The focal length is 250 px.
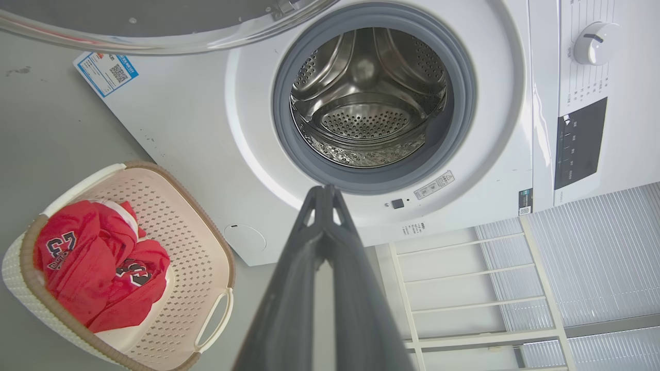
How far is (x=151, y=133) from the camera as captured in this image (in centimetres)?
49.8

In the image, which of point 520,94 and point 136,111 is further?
point 136,111

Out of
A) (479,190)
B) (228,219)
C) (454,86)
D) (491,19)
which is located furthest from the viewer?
(228,219)

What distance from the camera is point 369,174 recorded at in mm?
544

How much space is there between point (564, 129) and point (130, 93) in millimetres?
761

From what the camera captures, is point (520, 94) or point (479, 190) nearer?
point (520, 94)

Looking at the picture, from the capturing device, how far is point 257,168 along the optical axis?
52.1 centimetres

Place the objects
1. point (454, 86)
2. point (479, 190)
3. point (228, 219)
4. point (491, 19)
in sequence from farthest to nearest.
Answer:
point (228, 219)
point (479, 190)
point (454, 86)
point (491, 19)

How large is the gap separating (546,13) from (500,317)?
198.1 cm

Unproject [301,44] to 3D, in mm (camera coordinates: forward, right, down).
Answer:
(394, -40, -209)

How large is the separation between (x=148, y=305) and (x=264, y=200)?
27.2cm

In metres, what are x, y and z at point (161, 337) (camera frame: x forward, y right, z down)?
(0.421, -0.283, 0.274)

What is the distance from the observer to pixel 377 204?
0.553 meters

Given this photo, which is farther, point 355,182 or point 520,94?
point 355,182

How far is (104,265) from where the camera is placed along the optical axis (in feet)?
1.134

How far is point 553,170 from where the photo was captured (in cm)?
44.6

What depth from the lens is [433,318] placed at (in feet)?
6.098

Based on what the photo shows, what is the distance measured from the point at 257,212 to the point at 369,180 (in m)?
0.266

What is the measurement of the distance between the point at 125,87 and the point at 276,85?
0.278m

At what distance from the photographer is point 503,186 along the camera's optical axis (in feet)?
1.545

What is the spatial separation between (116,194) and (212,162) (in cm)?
16.9

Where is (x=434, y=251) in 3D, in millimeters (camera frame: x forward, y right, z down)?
(1936, 829, 566)

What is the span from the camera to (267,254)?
2.219ft
